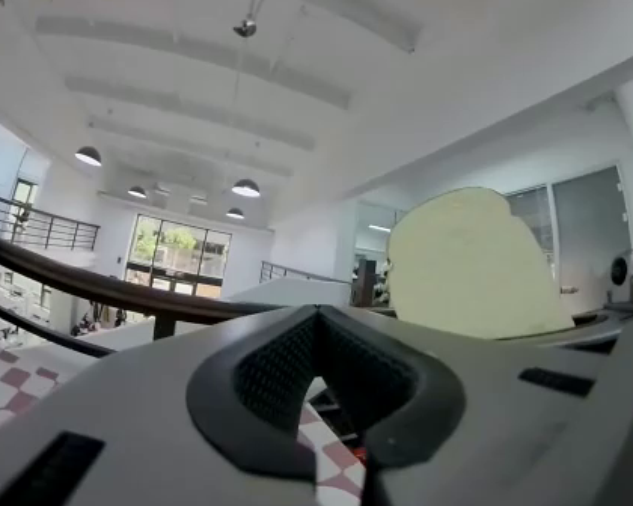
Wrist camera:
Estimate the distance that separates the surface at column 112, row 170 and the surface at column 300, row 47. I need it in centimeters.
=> approx. 640.7 centimeters
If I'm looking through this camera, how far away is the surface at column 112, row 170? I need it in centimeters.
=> approx. 492.3 centimeters
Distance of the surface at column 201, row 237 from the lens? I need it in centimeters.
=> approx. 605.7 centimeters
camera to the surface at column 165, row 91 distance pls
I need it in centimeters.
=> approx. 286.0 centimeters
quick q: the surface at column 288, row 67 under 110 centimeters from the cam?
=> no
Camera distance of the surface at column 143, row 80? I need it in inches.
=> approx. 100.3 inches
